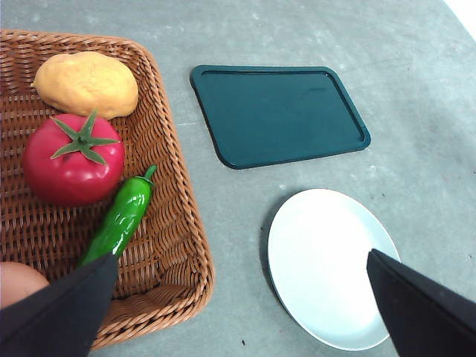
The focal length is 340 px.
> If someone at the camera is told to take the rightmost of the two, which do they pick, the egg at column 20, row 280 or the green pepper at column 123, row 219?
the green pepper
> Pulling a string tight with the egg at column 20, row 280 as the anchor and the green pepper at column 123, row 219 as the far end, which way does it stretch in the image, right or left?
right
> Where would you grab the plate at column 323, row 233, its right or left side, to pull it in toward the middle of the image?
left
